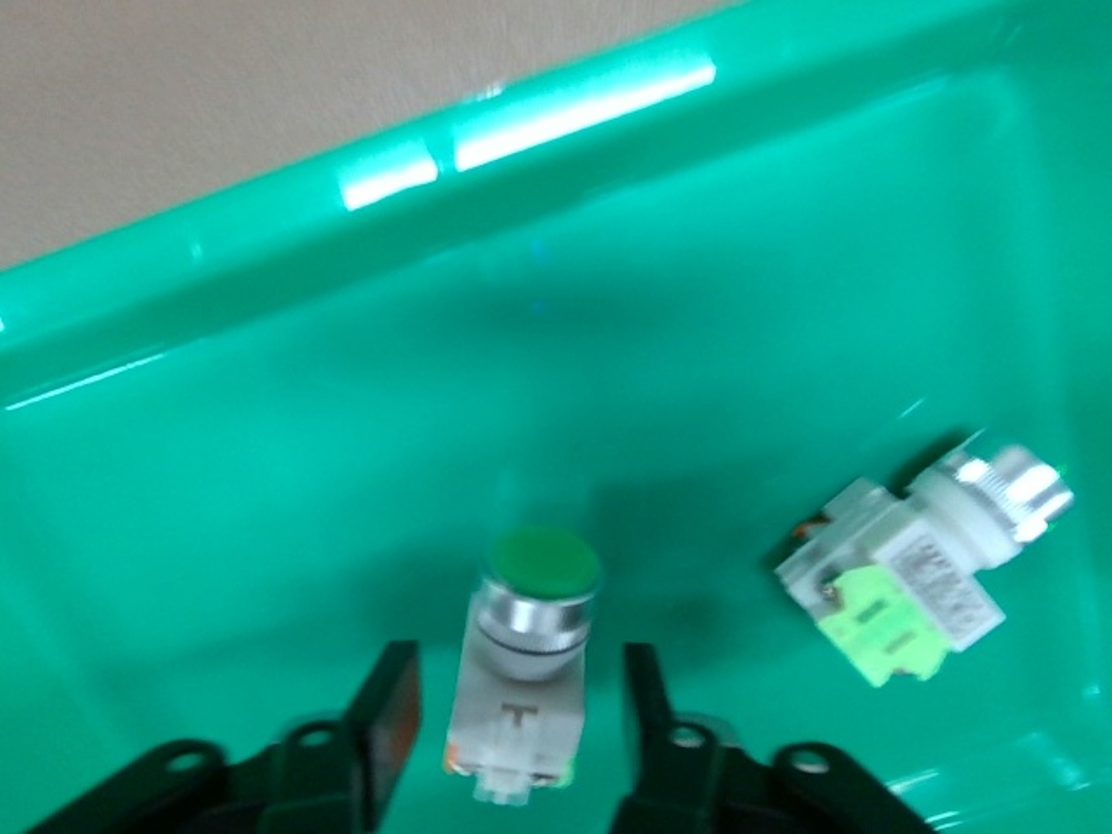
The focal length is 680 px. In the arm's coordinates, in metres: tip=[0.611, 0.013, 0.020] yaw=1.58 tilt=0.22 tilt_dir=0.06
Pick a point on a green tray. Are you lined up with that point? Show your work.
Green tray: at (692, 278)
Going straight down, the gripper lands at: (519, 679)
Gap right in the image ≈ 0.044 m
Gap up in the image ≈ 0.093 m
Image right, in the arm's axes = (cos(yaw), sin(yaw)) = (cos(1.58), sin(1.58)) = (-0.009, 1.000)
Image up, in the arm's axes = (-sin(yaw), cos(yaw)) = (-1.000, -0.009)
Move = gap right · image right + gap up · image up = 0.044 · (-0.009, 1.000) + 0.093 · (-1.000, -0.009) = (-0.093, 0.043) m
New position = tip + move = (0.611, 0.013) + (-0.093, 0.043) = (0.518, 0.056) m
Distance to move = √((-0.093)² + 0.043²) = 0.102 m
Lined up (within 0.02 m)? 0.102 ≥ 0.02, so no
